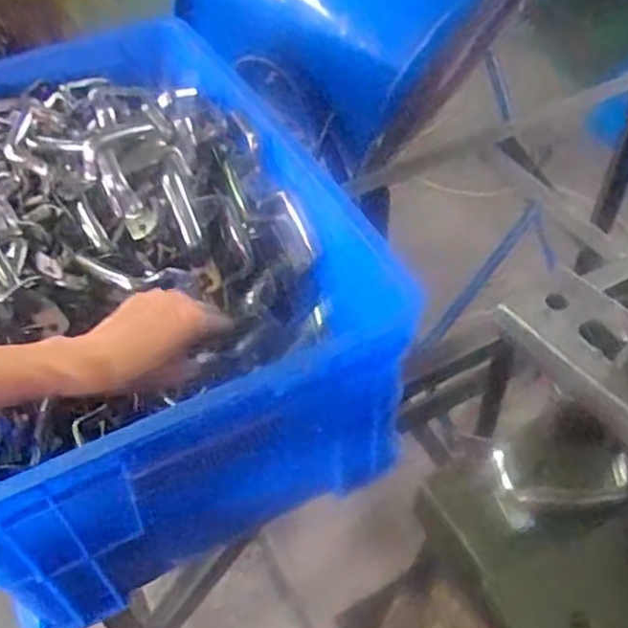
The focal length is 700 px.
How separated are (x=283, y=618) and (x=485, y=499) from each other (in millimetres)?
783

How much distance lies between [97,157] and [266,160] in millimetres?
146

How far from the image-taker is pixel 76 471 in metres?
0.406

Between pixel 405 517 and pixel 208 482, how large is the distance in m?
0.858

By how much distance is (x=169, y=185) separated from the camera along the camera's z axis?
0.577 meters

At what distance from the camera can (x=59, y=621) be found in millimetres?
518

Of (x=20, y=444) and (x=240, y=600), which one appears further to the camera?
(x=240, y=600)

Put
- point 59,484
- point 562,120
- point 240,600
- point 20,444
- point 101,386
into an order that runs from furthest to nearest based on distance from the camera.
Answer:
point 562,120, point 240,600, point 20,444, point 101,386, point 59,484

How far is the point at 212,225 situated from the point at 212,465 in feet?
0.785

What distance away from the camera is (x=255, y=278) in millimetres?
608

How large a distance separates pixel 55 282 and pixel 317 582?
874mm

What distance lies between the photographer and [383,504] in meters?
1.272

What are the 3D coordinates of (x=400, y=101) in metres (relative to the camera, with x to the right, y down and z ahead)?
(0.110, -0.268, 0.887)

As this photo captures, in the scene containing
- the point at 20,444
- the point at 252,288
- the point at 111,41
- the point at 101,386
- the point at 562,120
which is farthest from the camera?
the point at 562,120

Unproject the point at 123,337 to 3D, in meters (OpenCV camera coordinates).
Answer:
(-0.125, 0.016, 0.460)

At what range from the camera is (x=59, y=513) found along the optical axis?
42.5 cm

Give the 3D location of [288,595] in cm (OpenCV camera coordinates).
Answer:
(-4.0, 44.5, 108.7)

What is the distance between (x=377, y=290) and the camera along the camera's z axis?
0.518m

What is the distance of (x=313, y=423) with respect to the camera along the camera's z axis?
0.494 meters

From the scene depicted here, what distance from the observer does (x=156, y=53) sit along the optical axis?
728 mm

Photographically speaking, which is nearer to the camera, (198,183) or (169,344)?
(169,344)

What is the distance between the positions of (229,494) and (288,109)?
60.2cm
